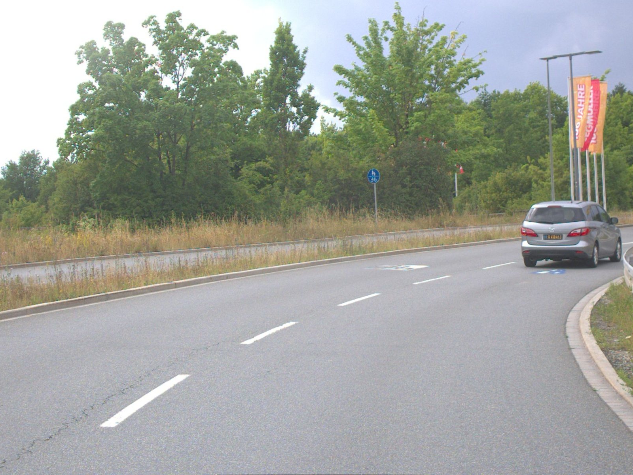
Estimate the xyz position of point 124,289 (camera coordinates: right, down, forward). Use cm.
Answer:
(-325, 87, 2289)

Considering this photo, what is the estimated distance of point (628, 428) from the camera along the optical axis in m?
9.79

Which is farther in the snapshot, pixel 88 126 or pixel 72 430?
pixel 88 126

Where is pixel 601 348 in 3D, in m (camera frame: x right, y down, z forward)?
(3.18, 1.23, 15.16)

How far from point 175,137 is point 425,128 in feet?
46.1

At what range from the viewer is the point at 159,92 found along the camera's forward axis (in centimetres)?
5088

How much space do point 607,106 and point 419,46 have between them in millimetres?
19045

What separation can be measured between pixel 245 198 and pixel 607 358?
41.1 m

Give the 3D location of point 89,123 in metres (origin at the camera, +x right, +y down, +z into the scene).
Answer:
(-9.01, -4.48, 53.61)

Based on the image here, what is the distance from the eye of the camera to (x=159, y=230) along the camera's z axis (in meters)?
43.8

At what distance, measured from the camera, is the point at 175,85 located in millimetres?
51075

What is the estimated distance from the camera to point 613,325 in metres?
18.1

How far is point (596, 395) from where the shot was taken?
11567 mm

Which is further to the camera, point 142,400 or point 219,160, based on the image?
point 219,160

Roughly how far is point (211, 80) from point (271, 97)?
294 cm

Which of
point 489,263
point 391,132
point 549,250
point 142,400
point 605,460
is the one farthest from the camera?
point 391,132

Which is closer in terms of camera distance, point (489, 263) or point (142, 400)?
point (142, 400)

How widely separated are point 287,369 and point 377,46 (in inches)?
2127

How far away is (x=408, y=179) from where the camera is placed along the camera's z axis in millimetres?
61864

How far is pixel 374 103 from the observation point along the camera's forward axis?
64.9 metres

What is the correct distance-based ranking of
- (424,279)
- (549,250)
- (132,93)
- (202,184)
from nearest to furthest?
1. (424,279)
2. (549,250)
3. (132,93)
4. (202,184)

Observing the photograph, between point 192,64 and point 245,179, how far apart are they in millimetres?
8316

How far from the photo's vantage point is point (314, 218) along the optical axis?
57376 millimetres
